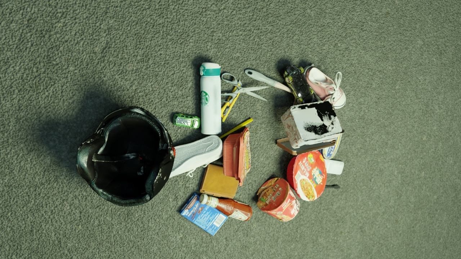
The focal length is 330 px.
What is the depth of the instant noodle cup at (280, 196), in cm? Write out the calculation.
Edges: (280, 177), (280, 220)
Actual size ≈ 15.6 cm
Size in the image = 220 − 177 = 43 px
Distance from the camera = focal length × actual size / size in the image = 330 × 15.6 / 43 = 119.7 cm
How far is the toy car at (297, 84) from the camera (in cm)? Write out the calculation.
Edges: (290, 65), (308, 103)
Actual size ≈ 14.5 cm
Size in the image = √((308 − 290)² + (103 − 65)²) = 42 px
Distance from the camera = focal length × actual size / size in the image = 330 × 14.5 / 42 = 113.9 cm
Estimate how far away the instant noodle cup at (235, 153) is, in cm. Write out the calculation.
Edges: (242, 131), (242, 185)
Actual size ≈ 17.9 cm
Size in the image = 185 − 131 = 54 px
Distance from the camera = focal length × actual size / size in the image = 330 × 17.9 / 54 = 109.4 cm
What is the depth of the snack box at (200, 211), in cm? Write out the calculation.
Edges: (186, 202), (220, 227)
Actual size ≈ 14.8 cm
Size in the image = √((220 − 186)² + (227 − 202)²) = 42 px
Distance from the camera = focal length × actual size / size in the image = 330 × 14.8 / 42 = 116.3 cm
